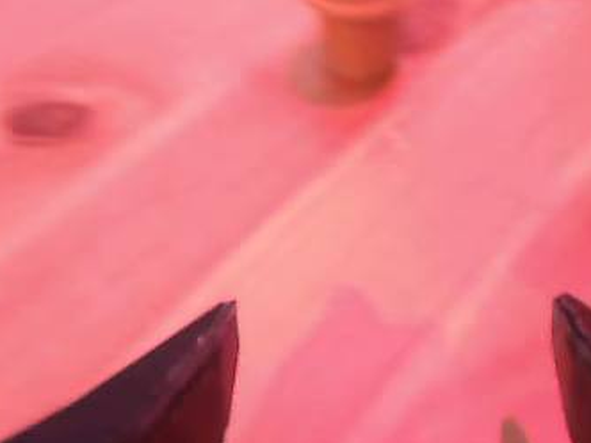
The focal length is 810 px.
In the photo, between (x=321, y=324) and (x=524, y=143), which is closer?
(x=321, y=324)

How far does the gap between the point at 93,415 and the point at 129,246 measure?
0.091m

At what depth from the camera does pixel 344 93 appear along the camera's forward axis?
21.1 centimetres

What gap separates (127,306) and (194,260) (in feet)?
0.056

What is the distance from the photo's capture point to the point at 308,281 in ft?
0.579

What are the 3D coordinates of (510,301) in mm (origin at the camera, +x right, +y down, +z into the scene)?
(45, 17, 168)

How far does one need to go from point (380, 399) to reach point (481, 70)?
3.84 inches

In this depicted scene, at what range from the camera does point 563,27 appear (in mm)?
219

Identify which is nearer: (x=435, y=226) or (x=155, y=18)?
(x=435, y=226)

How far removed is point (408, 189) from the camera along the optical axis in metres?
0.189

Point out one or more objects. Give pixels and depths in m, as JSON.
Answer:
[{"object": "orange coffee capsule", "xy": [358, 29], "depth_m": 0.193}]

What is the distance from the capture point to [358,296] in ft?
0.567

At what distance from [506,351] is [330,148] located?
0.067 meters

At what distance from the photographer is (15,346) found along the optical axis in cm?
17.4

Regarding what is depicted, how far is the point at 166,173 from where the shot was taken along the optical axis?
0.199 metres

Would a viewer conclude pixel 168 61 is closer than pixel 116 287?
No

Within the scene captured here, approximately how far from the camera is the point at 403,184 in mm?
190

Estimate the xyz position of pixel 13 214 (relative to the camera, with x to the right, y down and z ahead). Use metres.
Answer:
(-0.066, -0.002, 0.196)
